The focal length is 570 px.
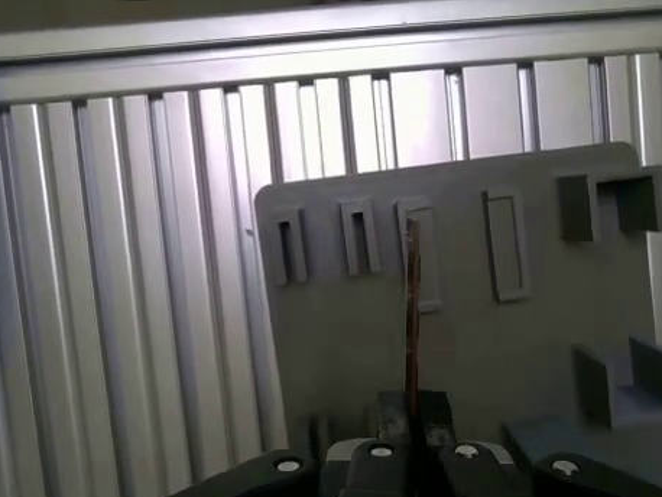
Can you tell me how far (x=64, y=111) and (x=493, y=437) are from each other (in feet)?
0.943

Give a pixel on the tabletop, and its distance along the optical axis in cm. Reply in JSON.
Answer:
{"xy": [119, 317], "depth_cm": 31.3}

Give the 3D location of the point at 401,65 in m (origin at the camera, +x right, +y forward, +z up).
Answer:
(0.037, 0.300, 0.097)

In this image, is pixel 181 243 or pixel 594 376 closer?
pixel 594 376

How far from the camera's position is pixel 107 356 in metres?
0.316

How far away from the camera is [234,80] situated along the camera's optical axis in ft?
0.990

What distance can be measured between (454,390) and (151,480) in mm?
173

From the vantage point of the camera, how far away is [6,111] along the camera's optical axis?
12.16 inches

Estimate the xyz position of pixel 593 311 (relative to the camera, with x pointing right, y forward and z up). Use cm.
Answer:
(14.3, 30.3, -3.4)

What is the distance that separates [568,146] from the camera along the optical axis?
0.989 ft

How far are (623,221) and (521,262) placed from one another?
0.061 m

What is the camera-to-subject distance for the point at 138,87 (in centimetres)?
30.2

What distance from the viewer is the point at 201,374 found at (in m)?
0.316

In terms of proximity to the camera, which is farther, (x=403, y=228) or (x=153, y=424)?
(x=153, y=424)

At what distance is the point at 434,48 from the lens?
300 mm

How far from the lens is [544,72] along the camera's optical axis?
300 mm

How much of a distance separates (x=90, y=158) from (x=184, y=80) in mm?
65

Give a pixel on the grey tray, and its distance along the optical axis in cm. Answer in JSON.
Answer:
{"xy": [506, 360], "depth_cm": 30.5}

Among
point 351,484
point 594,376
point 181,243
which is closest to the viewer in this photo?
point 351,484
